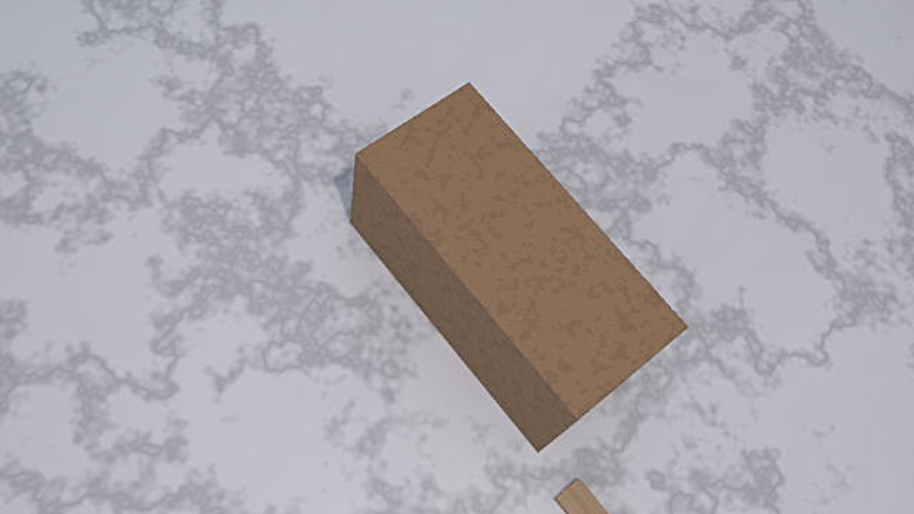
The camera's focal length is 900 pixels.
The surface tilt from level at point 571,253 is 0 degrees.
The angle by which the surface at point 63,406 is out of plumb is 90 degrees.
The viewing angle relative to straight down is 24 degrees.
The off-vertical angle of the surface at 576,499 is 90 degrees.
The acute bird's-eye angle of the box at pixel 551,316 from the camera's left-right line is 51 degrees.
